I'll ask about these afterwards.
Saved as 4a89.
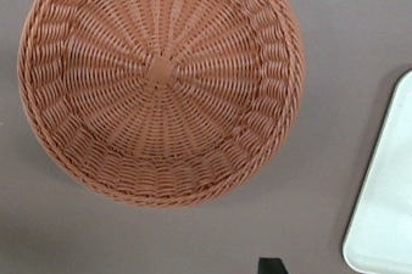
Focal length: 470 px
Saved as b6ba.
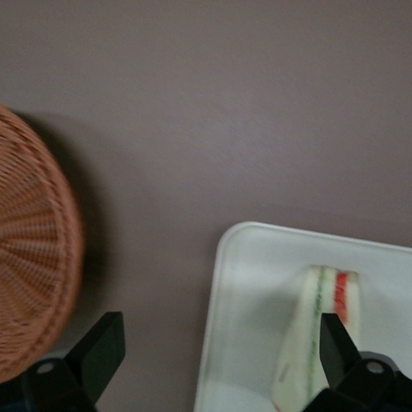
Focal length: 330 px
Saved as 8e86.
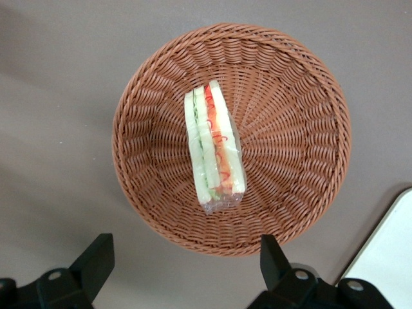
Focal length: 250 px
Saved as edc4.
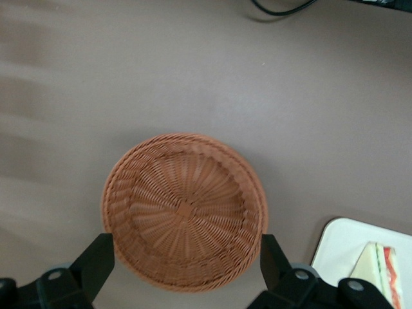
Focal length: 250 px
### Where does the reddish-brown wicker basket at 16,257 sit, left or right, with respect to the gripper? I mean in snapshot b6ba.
Left

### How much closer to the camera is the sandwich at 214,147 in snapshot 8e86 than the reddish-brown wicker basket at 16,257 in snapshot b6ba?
8.6 centimeters

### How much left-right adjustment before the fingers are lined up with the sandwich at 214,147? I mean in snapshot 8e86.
2.0 centimeters right

